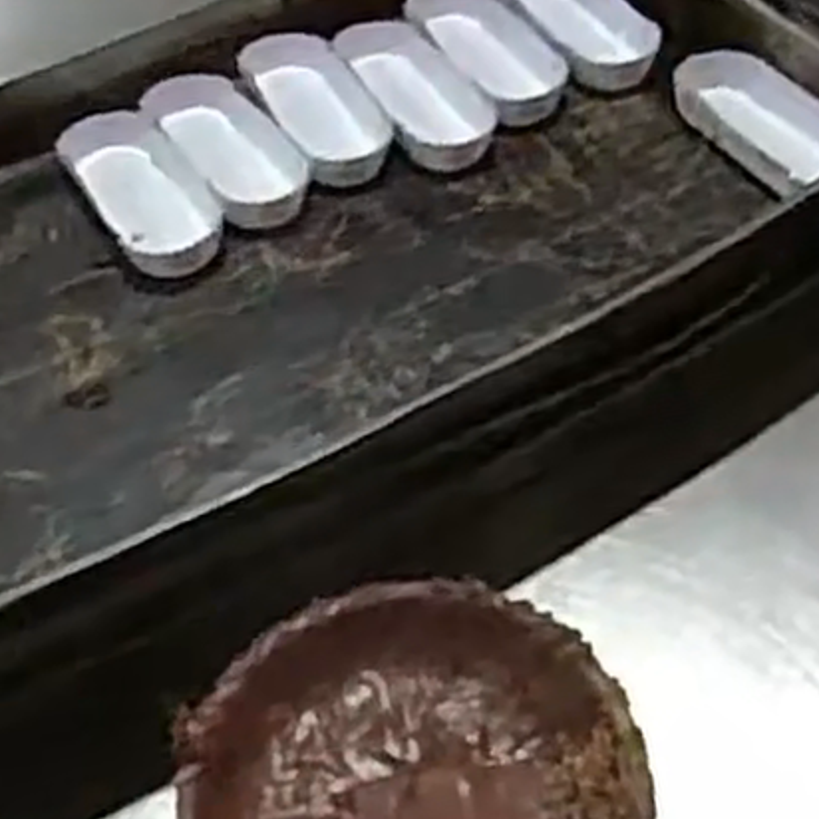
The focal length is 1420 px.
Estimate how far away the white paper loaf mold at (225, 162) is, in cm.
90.9
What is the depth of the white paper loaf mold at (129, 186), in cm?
87.2
